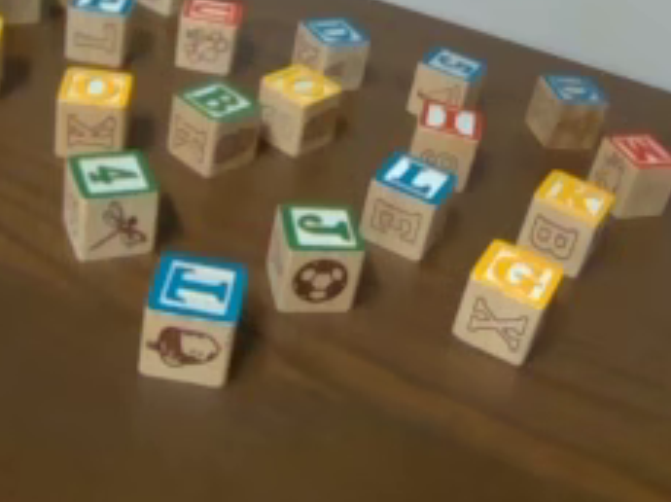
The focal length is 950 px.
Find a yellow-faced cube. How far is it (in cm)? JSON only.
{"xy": [512, 284], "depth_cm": 35.8}
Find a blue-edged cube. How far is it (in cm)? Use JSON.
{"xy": [194, 299], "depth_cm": 31.5}
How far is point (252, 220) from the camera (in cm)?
41.1
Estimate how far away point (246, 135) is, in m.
0.44
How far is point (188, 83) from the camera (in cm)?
49.9
